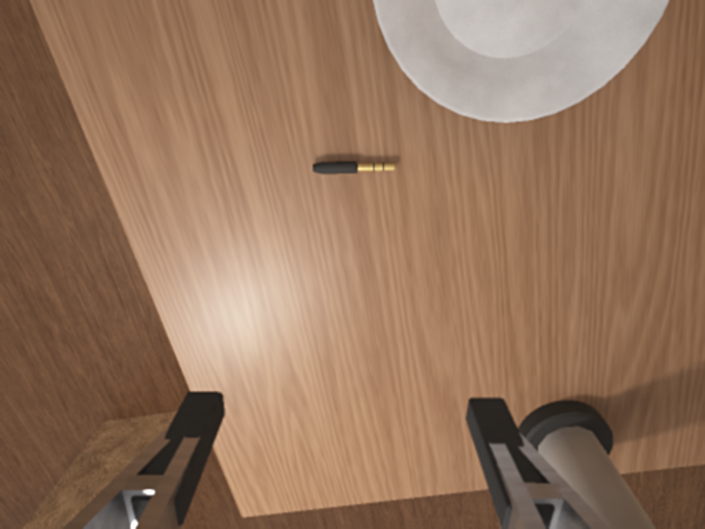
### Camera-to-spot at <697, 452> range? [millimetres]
457 mm

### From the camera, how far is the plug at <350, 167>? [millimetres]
337 mm

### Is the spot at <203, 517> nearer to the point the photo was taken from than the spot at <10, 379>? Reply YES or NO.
NO

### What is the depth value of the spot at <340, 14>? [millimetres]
305 mm

